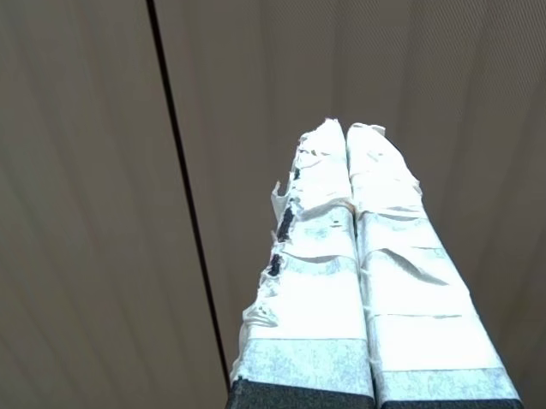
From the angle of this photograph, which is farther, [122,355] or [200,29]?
[122,355]

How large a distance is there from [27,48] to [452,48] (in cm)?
25.6

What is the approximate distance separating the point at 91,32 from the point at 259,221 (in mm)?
189

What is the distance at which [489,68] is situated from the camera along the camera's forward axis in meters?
0.345

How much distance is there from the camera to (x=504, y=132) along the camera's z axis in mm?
381

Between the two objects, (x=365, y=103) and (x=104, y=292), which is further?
(x=104, y=292)

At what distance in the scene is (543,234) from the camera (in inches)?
18.01

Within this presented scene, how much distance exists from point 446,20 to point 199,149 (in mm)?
183

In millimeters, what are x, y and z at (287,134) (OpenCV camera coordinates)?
(10, -48, 382)

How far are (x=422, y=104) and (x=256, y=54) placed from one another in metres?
0.115

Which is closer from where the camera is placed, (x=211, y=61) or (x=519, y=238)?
(x=211, y=61)

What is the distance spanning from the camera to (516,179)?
414mm

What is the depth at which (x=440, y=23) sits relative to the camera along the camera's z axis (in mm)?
323

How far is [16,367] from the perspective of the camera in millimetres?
611

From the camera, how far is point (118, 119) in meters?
0.372

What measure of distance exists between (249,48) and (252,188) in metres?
0.117

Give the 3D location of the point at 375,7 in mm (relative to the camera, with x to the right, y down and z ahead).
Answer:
(59, -114, 316)

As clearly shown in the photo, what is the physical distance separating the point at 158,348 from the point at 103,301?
0.298 ft

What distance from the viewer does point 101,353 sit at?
58.7cm

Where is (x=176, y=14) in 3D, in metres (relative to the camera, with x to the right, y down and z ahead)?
(-0.056, -0.110, 0.320)

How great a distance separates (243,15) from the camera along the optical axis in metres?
0.320

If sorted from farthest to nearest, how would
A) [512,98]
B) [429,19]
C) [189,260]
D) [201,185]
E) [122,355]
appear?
[122,355]
[189,260]
[201,185]
[512,98]
[429,19]

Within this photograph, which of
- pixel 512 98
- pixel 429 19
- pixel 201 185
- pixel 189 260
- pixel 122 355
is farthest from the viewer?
pixel 122 355
